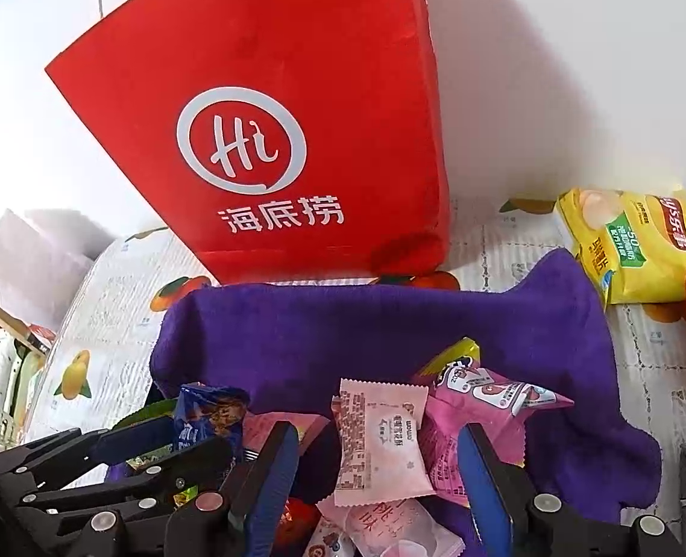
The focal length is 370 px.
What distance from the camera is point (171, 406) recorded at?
0.246 meters

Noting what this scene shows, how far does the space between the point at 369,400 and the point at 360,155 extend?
0.143m

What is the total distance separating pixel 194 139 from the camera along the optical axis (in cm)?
20.6

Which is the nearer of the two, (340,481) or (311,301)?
(340,481)

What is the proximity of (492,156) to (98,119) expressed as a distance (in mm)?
323

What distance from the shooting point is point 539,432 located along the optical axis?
0.621 feet

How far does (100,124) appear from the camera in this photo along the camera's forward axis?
7.77 inches

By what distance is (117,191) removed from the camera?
0.431 meters

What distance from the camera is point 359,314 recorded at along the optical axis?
266mm

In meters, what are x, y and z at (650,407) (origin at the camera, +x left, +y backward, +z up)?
(-0.213, -0.179, -0.081)

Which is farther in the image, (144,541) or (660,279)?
(660,279)

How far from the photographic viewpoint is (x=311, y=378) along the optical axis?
10.38 inches

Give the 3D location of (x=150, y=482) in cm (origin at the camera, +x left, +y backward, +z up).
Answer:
(7.9, -11.7, -7.7)

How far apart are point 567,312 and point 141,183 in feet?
1.041

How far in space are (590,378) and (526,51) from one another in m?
0.247

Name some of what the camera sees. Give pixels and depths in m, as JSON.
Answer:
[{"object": "red paper bag", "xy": [263, 136], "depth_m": 0.201}, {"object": "purple cloth", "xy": [371, 323], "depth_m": 0.264}]

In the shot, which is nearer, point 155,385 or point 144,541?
point 144,541

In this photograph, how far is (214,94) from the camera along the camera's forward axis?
0.178m
